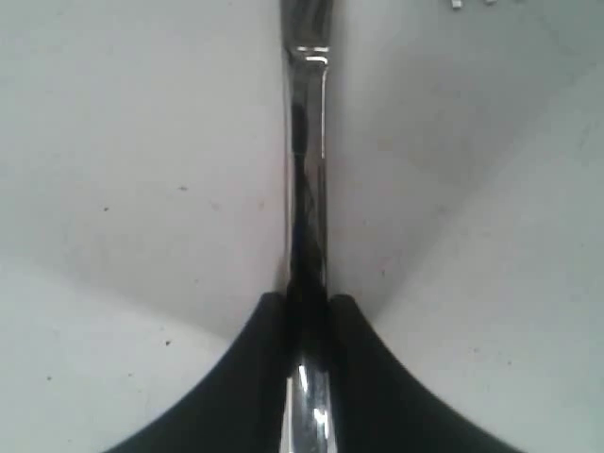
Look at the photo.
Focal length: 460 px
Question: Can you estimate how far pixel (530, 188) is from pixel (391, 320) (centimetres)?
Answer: Around 5 centimetres

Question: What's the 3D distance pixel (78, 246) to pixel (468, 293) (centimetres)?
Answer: Around 10 centimetres

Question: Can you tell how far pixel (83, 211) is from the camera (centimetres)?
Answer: Around 11 centimetres

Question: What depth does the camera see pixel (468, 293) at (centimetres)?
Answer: Around 12 centimetres

